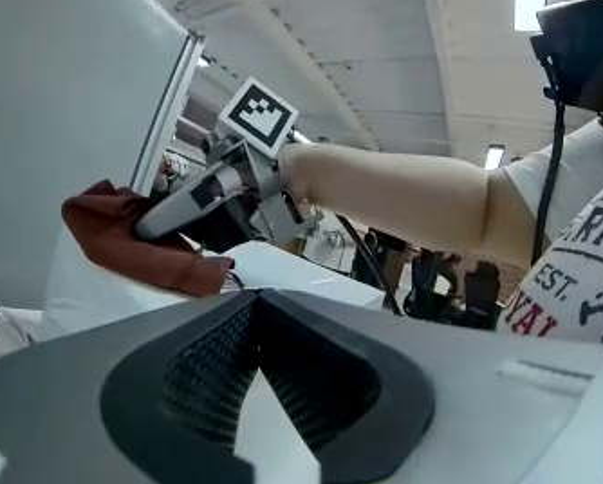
range to the cloth located at (132, 239): 20.2 centimetres
the spot at (468, 65) observed depth: 217.5 centimetres
sensor-to-spot at (446, 152) distance: 429.0 centimetres
